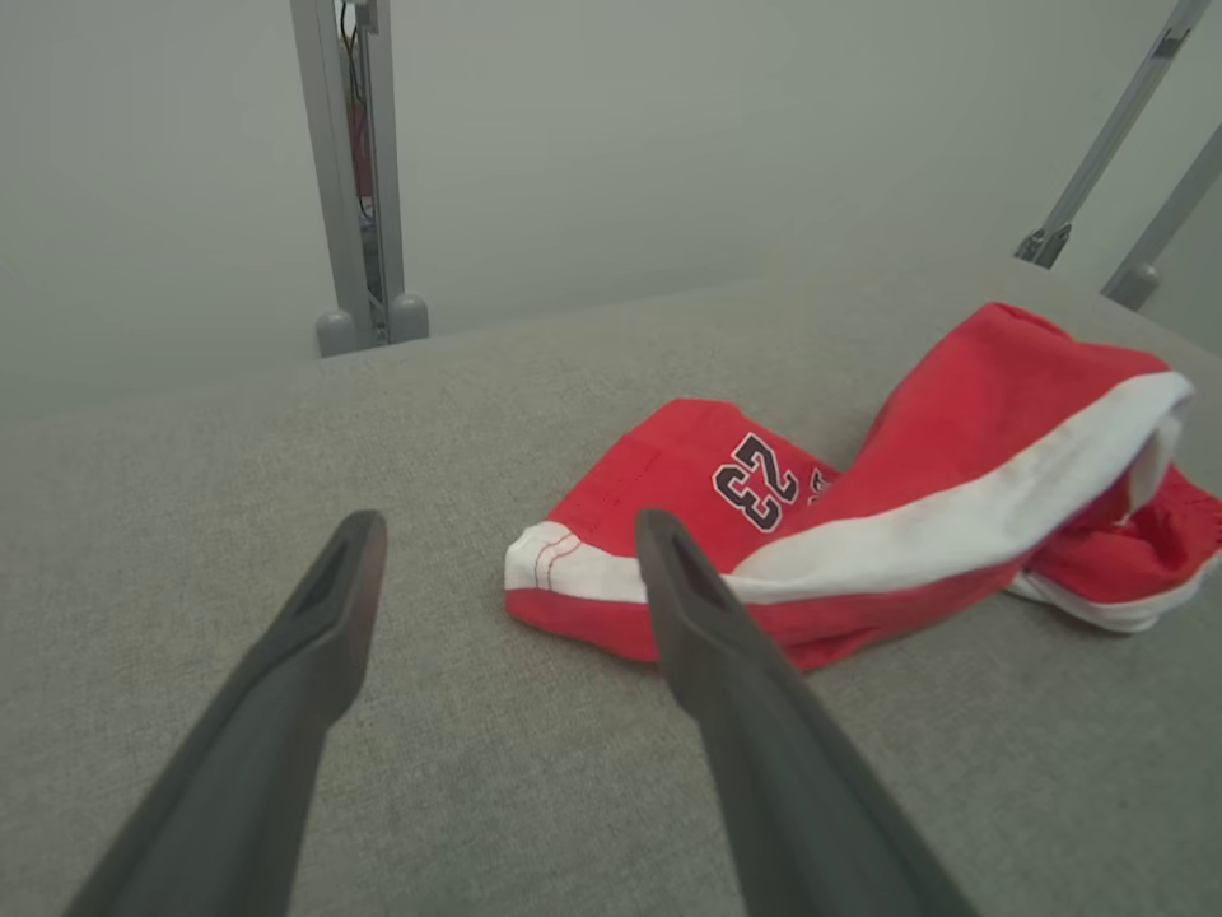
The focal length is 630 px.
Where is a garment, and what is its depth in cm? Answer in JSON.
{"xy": [1013, 488], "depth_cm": 18.2}
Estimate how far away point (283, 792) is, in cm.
6.7
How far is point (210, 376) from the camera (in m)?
0.60
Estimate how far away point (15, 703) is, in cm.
19.2
